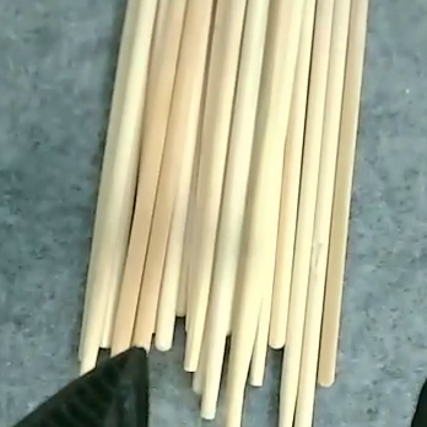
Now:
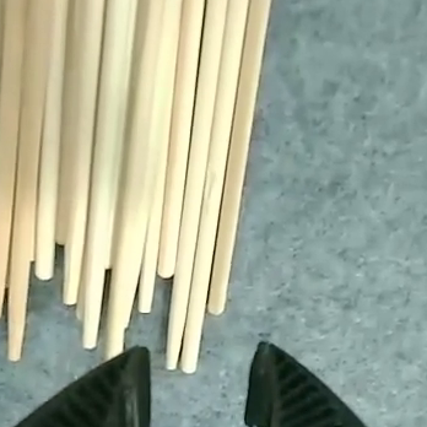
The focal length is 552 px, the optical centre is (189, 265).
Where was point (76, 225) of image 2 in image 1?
[201, 291]
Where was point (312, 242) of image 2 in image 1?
[410, 312]
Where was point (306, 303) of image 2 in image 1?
[409, 376]
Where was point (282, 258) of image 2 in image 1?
[383, 329]
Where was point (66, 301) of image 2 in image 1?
[188, 367]
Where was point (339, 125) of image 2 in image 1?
[422, 204]
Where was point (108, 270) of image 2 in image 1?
[228, 336]
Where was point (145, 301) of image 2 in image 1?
[257, 373]
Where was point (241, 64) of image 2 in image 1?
[336, 152]
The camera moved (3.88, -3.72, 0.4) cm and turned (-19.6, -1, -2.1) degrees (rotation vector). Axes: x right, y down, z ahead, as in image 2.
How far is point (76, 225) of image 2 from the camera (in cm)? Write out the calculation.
Match in image 1: (201, 291)
Lens distortion: small
Without the rotation = (201, 291) rotated by (19.6, 1, 2.1) degrees = (214, 98)
Shift in x = 214 − 76 = 138 px
Pixels from centre = 214 − 189 = 25 px
Depth = (focal length × move right − pixels from centre × move ahead) ÷ shift = (552 × 3.88 − 25 × 0.4) ÷ 138 = (2141.76 − 10) ÷ 138 = 2131.76 ÷ 138 = 15.4 cm
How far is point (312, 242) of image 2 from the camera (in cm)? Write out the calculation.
Match in image 1: (410, 312)
Lens distortion: small
Without the rotation = (410, 312) rotated by (19.6, 1, 2.1) degrees = (429, 128)
Shift in x = 429 − 312 = 117 px
Pixels from centre = 429 − 189 = 240 px
Depth = (focal length × move right − pixels from centre × move ahead) ÷ shift = (552 × 3.88 − 240 × 0.4) ÷ 117 = (2141.76 − 96) ÷ 117 = 2045.76 ÷ 117 = 17.5 cm
